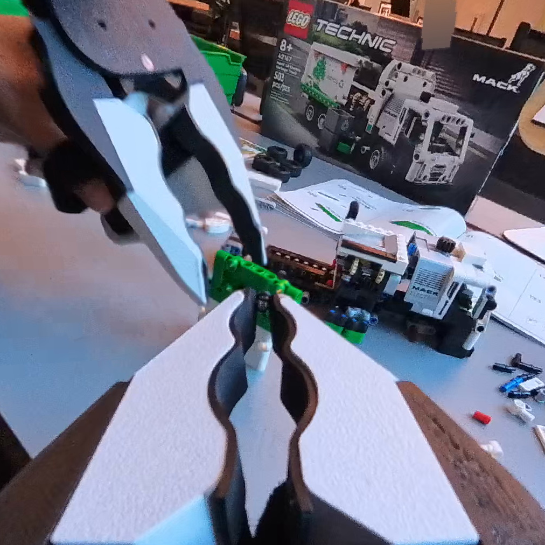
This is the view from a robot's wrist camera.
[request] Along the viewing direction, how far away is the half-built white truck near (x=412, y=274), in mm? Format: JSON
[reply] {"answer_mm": 328}
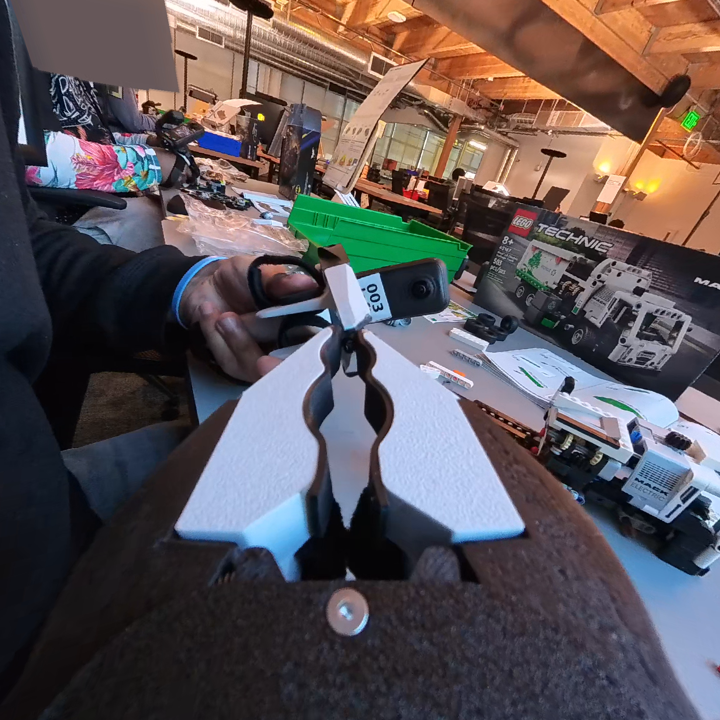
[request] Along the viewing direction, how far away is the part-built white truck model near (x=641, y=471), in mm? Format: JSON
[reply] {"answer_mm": 235}
